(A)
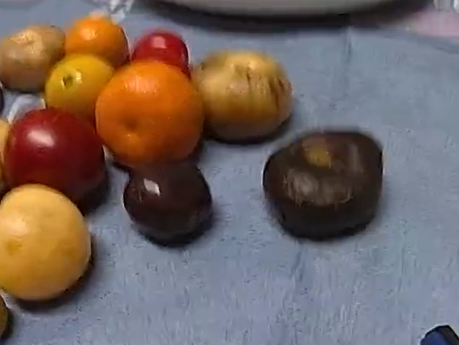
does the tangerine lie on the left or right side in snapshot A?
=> left
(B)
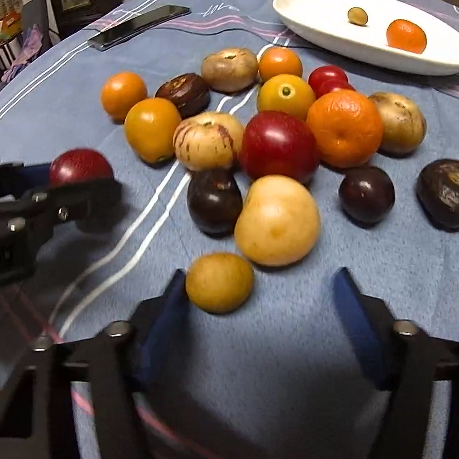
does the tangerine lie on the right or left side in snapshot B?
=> right
